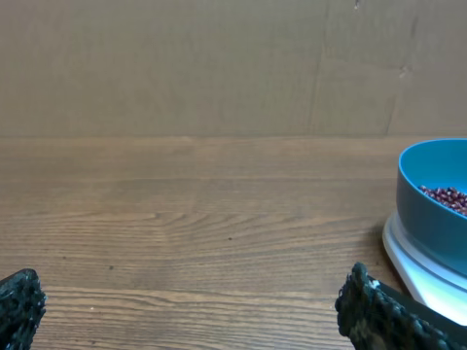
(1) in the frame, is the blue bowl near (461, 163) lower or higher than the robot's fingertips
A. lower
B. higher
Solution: B.
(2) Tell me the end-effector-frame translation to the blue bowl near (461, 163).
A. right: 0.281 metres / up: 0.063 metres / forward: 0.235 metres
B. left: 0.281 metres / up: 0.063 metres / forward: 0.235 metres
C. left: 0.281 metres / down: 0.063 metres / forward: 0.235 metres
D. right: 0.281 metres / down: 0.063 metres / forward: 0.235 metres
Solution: D.
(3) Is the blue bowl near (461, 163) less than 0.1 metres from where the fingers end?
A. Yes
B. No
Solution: B.
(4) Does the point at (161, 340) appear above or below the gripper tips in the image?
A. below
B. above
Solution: A.
